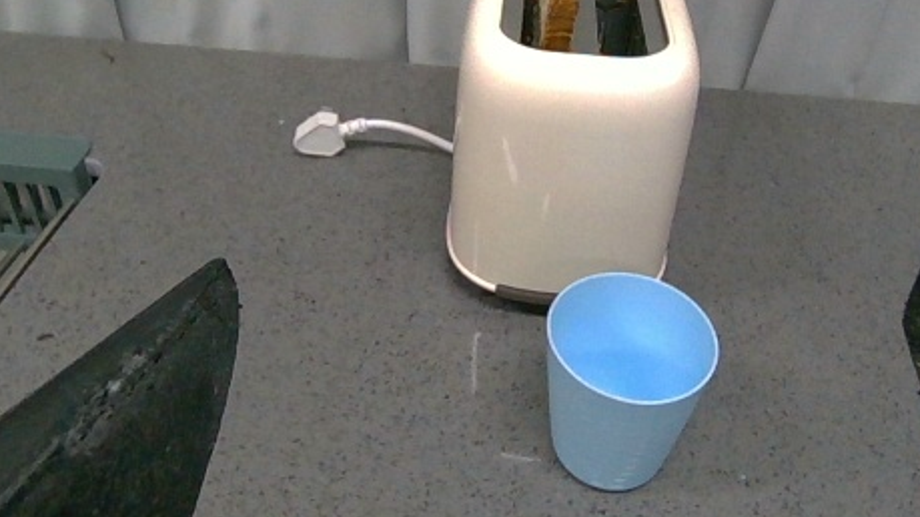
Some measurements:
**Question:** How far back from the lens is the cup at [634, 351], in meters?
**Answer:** 0.413m

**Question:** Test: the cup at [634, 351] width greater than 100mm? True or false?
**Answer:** false

